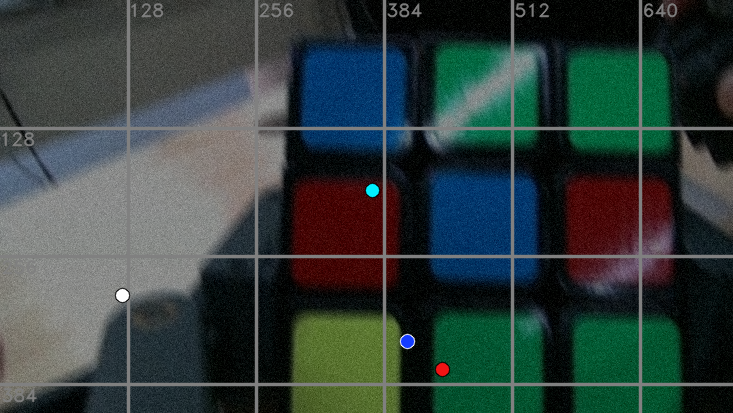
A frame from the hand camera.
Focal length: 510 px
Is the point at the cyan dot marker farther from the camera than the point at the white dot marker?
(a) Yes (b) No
b

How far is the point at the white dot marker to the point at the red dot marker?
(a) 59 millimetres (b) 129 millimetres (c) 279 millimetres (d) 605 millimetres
c

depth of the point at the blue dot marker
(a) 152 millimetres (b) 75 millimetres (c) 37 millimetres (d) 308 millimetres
b

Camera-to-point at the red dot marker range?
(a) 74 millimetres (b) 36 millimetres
a

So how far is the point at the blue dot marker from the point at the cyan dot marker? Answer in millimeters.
23 millimetres

